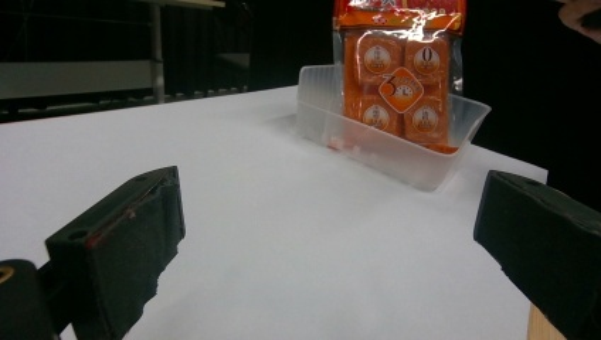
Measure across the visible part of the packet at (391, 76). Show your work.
True span: about 15.3 cm
Edges: (342, 76), (461, 76)
Span in pixels = 461 - 342 = 119 px
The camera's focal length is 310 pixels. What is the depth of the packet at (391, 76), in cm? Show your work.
Distance from the camera = focal length * true span / span in pixels = 310 * 15.3 / 119 = 39.9 cm
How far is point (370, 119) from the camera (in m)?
0.412
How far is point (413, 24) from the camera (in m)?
0.380
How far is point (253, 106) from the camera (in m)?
0.533
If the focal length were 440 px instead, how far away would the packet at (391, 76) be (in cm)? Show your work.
Distance from the camera = focal length * true span / span in pixels = 440 * 15.3 / 119 = 56.6 cm
